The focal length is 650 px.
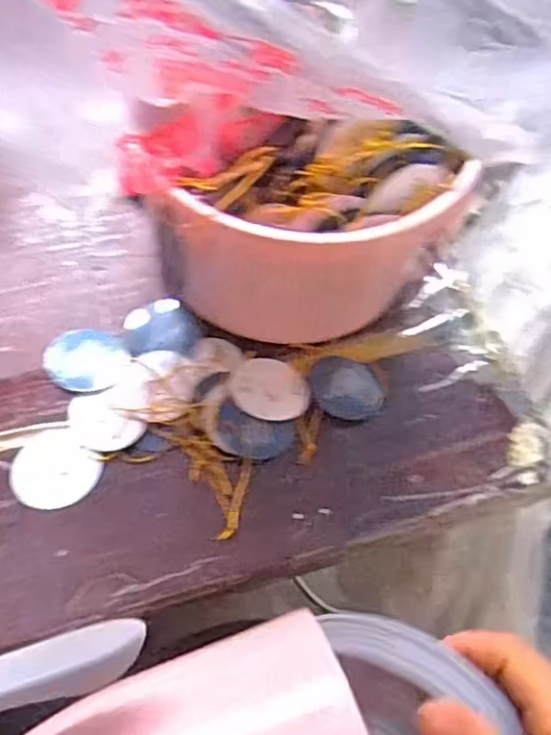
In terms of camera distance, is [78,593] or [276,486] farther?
[276,486]

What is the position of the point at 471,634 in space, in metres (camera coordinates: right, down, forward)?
(0.091, 0.124, 0.299)

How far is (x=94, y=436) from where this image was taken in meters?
0.41

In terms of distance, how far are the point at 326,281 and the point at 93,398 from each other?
175 mm

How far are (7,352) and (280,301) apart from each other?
0.19 meters

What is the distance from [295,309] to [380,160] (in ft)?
0.42

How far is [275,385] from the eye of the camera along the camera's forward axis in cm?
44.1

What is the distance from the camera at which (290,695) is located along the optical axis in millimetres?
276

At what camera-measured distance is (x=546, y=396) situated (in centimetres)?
52.6

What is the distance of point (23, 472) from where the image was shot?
0.40 metres

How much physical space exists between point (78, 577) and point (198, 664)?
0.11m

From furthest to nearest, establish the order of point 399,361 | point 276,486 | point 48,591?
point 399,361 > point 276,486 > point 48,591

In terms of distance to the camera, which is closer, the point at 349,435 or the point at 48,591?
the point at 48,591

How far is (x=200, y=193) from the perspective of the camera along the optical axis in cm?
35.9

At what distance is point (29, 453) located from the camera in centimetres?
40.5

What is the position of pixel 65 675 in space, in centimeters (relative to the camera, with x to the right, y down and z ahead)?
(-8.3, 12.3, 25.2)

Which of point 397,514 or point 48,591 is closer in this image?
point 48,591

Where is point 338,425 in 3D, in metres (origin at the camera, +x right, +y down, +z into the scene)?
(0.042, 0.039, 0.436)

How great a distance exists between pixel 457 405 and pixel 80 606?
28.0 centimetres

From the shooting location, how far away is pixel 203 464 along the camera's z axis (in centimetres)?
41.1

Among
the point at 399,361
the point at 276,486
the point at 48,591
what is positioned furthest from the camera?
the point at 399,361

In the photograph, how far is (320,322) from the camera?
18.02 inches

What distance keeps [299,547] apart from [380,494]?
6.6 centimetres
